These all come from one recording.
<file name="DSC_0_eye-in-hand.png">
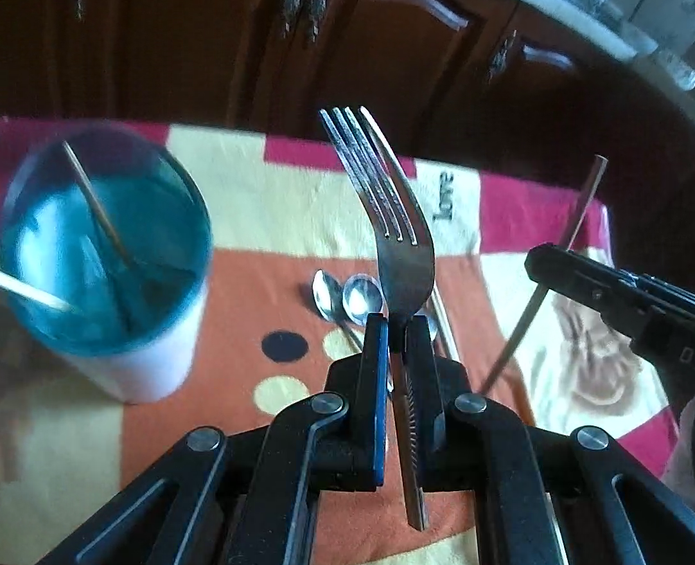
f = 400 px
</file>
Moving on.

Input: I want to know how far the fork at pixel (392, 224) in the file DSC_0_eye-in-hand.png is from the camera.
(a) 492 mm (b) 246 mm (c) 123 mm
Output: c
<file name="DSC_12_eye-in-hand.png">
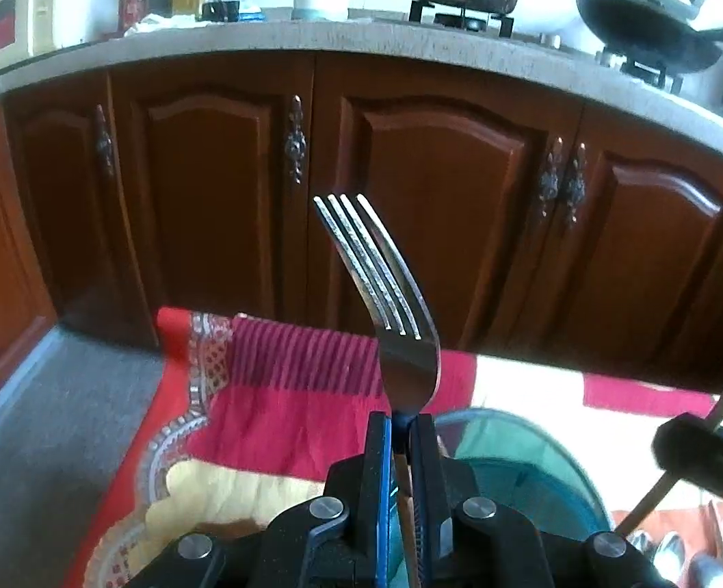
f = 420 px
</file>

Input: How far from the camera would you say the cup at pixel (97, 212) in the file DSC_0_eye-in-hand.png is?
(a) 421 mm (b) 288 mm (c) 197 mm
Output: c
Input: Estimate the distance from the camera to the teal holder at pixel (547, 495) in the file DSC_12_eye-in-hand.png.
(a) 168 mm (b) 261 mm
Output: a
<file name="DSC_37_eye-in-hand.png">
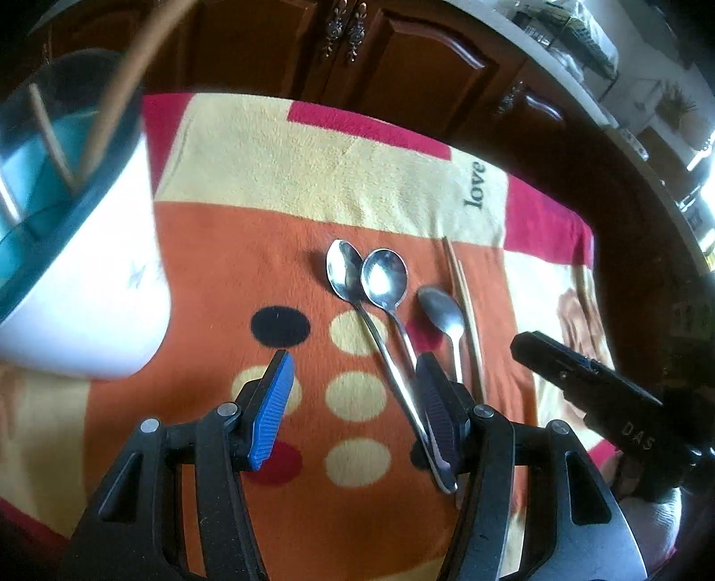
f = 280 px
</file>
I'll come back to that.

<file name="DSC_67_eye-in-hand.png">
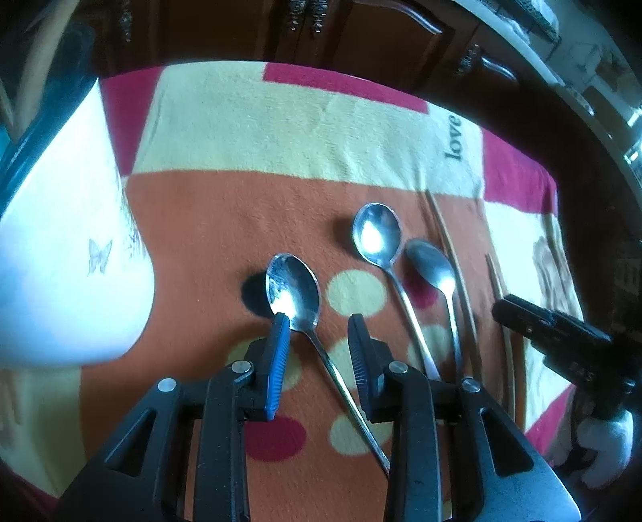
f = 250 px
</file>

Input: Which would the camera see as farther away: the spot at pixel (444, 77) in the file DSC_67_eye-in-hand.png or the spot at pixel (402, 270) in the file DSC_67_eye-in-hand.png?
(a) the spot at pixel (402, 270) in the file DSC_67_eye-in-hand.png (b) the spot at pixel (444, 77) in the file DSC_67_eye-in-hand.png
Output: b
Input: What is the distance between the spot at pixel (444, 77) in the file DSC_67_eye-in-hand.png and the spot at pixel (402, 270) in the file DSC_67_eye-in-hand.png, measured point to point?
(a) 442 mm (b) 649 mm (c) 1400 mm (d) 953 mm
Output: b
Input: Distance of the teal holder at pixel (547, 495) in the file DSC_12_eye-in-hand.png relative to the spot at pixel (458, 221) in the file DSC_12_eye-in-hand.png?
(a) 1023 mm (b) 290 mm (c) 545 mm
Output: c
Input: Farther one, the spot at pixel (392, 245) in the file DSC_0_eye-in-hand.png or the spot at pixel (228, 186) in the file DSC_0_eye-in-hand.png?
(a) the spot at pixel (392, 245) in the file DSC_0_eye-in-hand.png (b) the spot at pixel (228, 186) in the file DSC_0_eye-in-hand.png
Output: b
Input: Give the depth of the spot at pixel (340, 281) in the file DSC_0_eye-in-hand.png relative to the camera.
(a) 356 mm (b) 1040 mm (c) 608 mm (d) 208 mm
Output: a
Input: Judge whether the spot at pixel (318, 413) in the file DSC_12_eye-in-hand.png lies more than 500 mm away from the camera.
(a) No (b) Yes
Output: a
